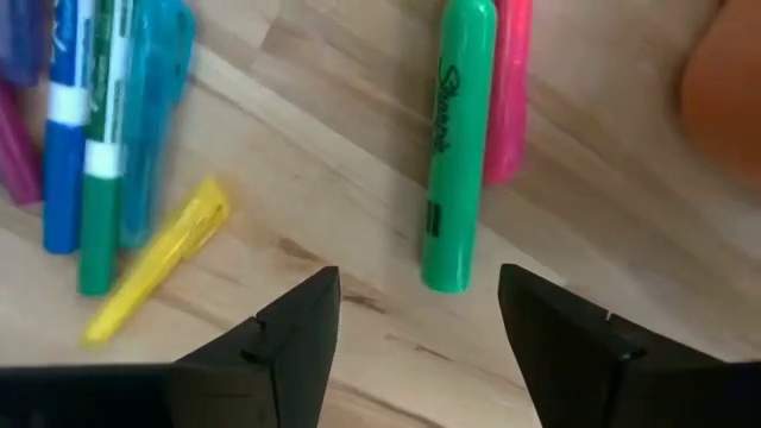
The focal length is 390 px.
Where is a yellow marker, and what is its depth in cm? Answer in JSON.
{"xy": [186, 232], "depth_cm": 13.4}
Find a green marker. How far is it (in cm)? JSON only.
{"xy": [469, 29], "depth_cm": 11.2}
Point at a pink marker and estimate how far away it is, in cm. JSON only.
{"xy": [505, 136], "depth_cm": 12.8}
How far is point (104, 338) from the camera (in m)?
0.145
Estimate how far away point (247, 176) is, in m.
0.138
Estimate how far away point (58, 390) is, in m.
0.036
